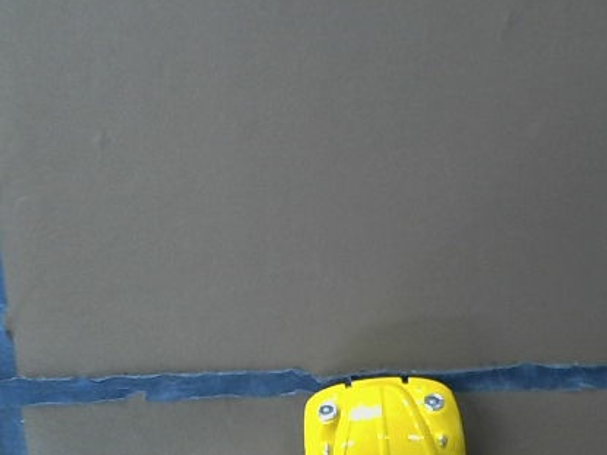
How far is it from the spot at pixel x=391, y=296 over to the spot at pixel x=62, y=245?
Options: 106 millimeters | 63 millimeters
106 millimeters
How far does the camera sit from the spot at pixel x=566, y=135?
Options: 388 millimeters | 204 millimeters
204 millimeters
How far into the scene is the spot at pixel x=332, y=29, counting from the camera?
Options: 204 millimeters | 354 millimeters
204 millimeters
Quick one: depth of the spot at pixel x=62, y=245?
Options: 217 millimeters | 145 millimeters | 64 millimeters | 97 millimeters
217 millimeters
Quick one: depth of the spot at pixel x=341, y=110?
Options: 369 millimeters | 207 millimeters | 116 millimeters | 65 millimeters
207 millimeters
